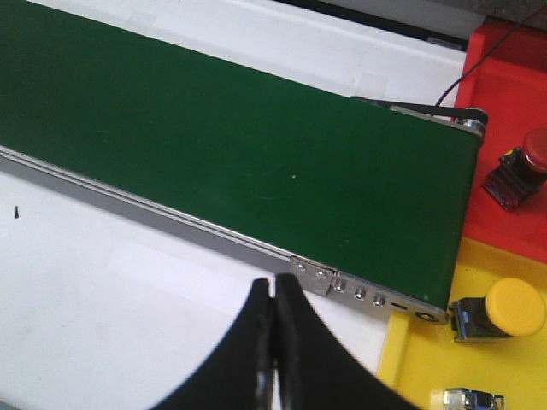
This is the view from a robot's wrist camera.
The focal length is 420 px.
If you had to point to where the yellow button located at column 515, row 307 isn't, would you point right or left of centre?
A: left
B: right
A
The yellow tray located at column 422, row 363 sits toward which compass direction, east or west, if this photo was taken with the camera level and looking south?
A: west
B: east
A
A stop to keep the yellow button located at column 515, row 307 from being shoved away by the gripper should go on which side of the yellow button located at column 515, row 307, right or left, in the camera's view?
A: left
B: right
B
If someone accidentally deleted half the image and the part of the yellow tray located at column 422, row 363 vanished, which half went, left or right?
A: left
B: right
B
